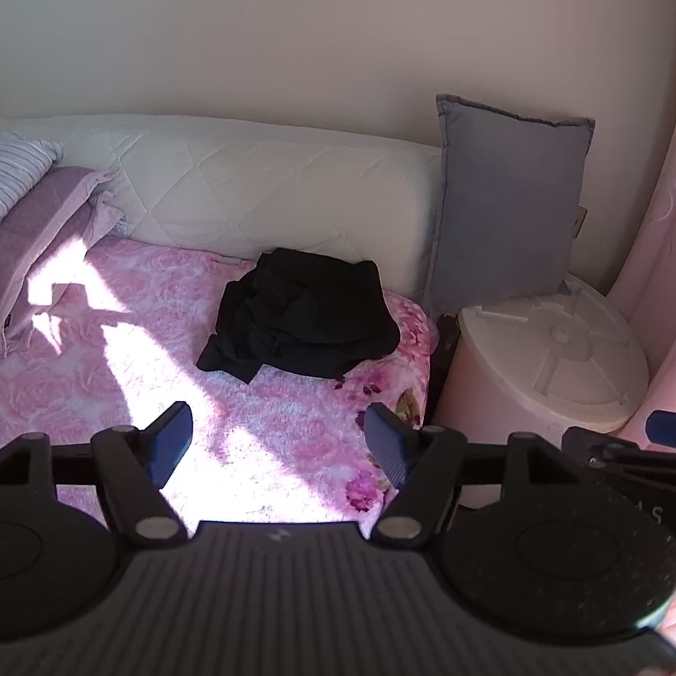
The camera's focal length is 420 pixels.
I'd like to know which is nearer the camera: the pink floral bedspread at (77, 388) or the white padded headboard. The pink floral bedspread
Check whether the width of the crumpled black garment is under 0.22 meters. No
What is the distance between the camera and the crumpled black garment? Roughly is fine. 0.69 meters
